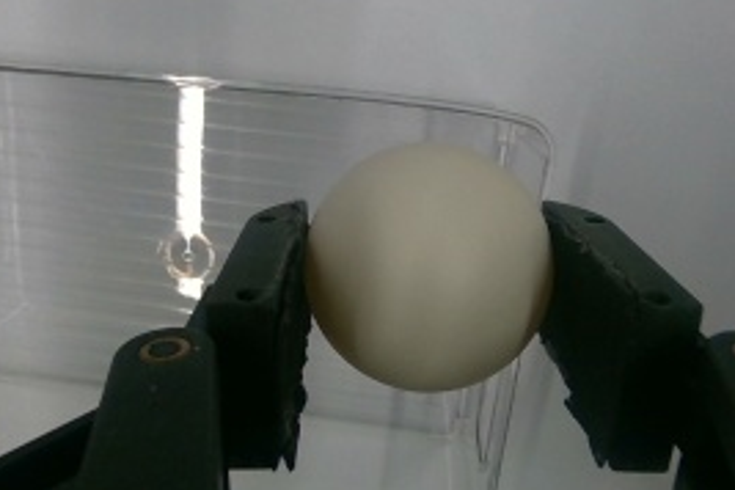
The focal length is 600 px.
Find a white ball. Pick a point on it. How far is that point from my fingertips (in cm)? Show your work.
Where the fingertips would meet: at (422, 251), depth ≈ 11.4 cm
White ball: at (430, 262), depth ≈ 7.8 cm
Ahead = object depth - fingertip depth = 7.8 - 11.4 = -3.6 cm
Right of the fingertips ≈ -0.2 cm
Down from the fingertips ≈ -0.1 cm
Straight-line distance = √(ahead² + right² + down²) = √((-3.6)² + (-0.2)² + (-0.1)²) = 3.6 cm
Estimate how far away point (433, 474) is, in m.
0.292
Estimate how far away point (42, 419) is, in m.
0.303
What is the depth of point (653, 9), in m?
0.224
